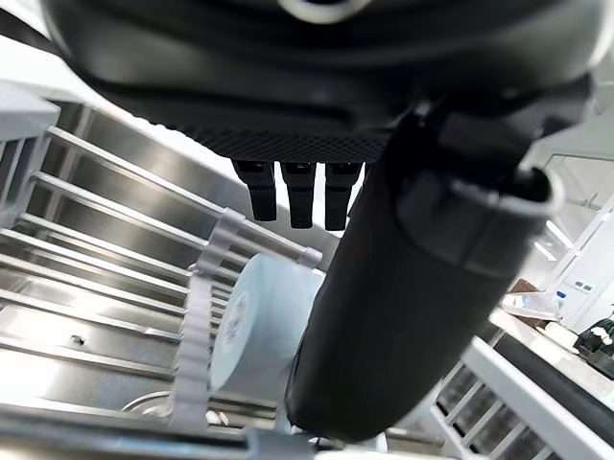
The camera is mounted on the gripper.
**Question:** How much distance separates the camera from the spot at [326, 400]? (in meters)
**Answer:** 0.068 meters

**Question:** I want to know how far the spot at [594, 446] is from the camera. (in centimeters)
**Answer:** 15.5 centimeters

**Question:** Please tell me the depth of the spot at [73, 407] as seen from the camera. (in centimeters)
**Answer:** 14.1 centimeters

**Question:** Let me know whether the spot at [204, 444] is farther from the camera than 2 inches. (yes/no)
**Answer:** Yes

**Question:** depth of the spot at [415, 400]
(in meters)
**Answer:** 0.063 meters

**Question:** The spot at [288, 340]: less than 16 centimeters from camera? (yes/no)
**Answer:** Yes

